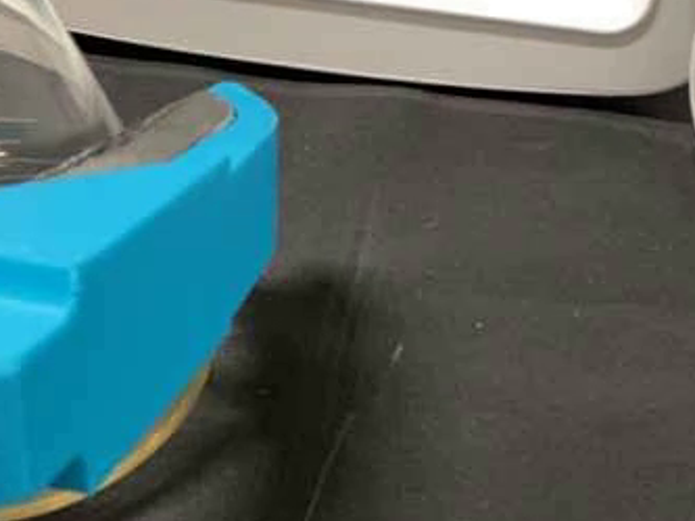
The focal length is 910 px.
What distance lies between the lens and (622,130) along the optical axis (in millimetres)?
269

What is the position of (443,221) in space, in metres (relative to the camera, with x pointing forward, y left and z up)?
(0.237, -0.025, 0.010)

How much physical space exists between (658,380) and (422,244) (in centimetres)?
6.7

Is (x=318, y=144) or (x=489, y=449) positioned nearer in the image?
(x=489, y=449)

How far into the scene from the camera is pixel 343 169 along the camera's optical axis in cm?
25.2

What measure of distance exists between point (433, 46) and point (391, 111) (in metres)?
0.023

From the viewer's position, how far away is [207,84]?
0.282 metres

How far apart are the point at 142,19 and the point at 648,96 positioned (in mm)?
158

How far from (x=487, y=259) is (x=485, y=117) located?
62 mm

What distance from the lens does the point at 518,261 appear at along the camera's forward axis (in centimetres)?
22.7

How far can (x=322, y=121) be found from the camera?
0.879 feet

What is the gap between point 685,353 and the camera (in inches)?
8.10

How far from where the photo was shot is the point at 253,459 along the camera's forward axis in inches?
7.24

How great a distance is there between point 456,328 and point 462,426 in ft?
0.091

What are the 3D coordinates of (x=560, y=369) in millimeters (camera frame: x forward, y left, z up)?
(202, -48, -25)

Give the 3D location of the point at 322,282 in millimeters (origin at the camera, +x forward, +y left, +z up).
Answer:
(221, 6, -5)

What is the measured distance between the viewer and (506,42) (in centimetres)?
26.7

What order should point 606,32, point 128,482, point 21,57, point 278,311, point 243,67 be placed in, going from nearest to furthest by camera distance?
1. point 21,57
2. point 128,482
3. point 278,311
4. point 606,32
5. point 243,67

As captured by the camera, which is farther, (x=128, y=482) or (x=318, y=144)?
(x=318, y=144)

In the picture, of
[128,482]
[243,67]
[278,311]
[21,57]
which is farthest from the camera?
[243,67]

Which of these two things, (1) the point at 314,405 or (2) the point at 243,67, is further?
(2) the point at 243,67

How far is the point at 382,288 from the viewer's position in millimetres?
219

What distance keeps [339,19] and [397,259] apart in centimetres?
8.6
